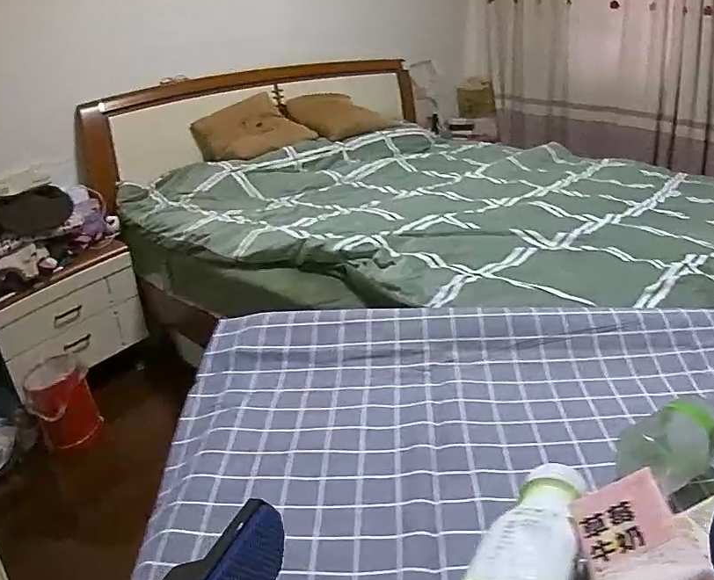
From the viewpoint of this photo, the spot at pixel 232,419 is forty-three centimetres away.
From the viewpoint of this photo, the spot at pixel 196,131 is two hundred twenty-three centimetres away.
From the viewpoint of this photo, the spot at pixel 68,402 is one hundred fifty-four centimetres away.
From the viewpoint of this photo, the spot at pixel 76,234 is one hundred seventy-nine centimetres away.
From the viewpoint of this photo, the spot at pixel 446,264 is one hundred sixteen centimetres away.
From the viewpoint of this photo, the spot at pixel 169,172 is two hundred twenty centimetres away.
In this image, the depth of the spot at pixel 492,163 is roughly two hundred nine centimetres.
